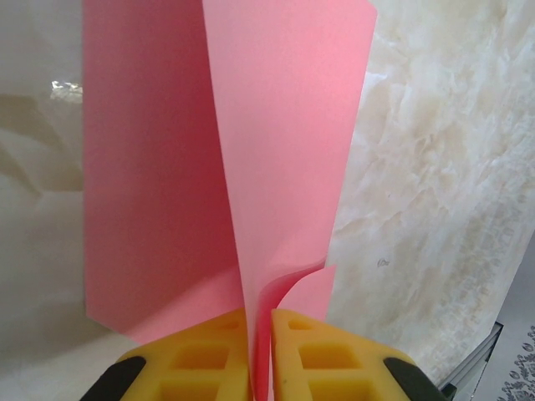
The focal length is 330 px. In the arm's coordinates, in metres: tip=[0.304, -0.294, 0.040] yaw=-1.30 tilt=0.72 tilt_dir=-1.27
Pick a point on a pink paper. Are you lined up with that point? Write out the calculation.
Pink paper: pixel (162, 275)
Going straight down, the gripper lands at: (220, 285)
Gap right in the image ≈ -0.018 m
Gap up in the image ≈ 0.012 m
Image right, in the arm's axes = (cos(yaw), sin(yaw)) = (cos(-1.30), sin(-1.30)) = (0.267, -0.964)
Image up, in the arm's axes = (-sin(yaw), cos(yaw)) = (0.964, 0.267)
Move = gap right × image right + gap up × image up = -0.018 × (0.267, -0.964) + 0.012 × (0.964, 0.267) = (0.007, 0.021) m
New position = tip + move = (0.304, -0.294) + (0.007, 0.021) = (0.311, -0.273) m
Distance to move = √(0.007² + 0.021²) = 0.022 m
Lined up (within 0.02 m)? 0.022 ≥ 0.02, so no
